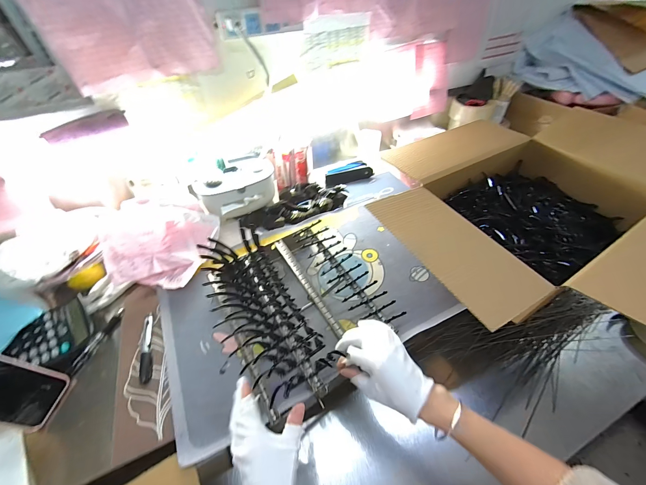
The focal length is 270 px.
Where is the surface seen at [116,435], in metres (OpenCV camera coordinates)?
(-0.317, 0.296, 0.416)

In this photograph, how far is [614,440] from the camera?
3.530ft

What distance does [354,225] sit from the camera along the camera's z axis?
2.353ft

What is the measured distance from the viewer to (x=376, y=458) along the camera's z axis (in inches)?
24.97

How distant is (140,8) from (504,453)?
936 mm

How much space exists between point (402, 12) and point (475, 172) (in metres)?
0.48

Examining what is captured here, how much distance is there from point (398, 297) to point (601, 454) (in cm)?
126.7

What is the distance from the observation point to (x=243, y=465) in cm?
31.7

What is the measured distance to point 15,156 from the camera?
575mm

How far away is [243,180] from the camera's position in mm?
708

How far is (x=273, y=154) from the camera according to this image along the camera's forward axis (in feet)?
2.57

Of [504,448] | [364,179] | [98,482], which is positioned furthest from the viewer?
[364,179]

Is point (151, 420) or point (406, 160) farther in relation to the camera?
point (406, 160)

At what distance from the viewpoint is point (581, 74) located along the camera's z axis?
913 millimetres

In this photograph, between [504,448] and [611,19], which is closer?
[504,448]

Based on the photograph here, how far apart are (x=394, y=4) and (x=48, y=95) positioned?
2.809 feet

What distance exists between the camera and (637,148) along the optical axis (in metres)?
0.63

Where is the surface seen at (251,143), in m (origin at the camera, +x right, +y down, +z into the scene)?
(-0.202, -0.282, 0.772)

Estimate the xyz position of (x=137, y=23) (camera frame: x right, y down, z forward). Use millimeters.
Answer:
(-372, -440, 545)

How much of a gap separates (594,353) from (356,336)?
2.039ft

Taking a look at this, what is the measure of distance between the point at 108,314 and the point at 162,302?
133mm

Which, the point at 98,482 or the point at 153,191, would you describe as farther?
the point at 153,191

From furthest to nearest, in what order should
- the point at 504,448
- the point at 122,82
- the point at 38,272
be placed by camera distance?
the point at 122,82 → the point at 38,272 → the point at 504,448
